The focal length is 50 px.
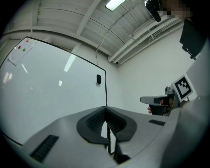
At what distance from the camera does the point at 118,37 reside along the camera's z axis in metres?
1.184

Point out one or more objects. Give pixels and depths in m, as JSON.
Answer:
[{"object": "eraser", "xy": [98, 79], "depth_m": 0.557}]

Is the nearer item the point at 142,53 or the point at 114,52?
the point at 142,53

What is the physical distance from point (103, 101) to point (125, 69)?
149.4 centimetres

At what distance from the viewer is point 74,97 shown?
343 mm

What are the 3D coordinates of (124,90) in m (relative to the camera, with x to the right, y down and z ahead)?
(0.592, 0.207, 1.477)

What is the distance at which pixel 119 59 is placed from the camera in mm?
1693

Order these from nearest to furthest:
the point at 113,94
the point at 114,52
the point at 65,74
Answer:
the point at 65,74
the point at 113,94
the point at 114,52

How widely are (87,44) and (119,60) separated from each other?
49.00 inches

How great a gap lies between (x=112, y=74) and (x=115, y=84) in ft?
1.060

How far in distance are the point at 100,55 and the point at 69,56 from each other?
1.245m

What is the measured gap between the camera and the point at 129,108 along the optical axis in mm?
1186

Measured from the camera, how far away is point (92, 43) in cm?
115.6

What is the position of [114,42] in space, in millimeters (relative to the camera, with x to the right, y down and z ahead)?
(308, -1336, 1317)

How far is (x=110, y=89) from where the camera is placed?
1165 millimetres

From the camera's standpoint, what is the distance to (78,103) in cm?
35.1

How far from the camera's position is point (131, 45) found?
1.232 m

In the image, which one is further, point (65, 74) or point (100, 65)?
point (100, 65)
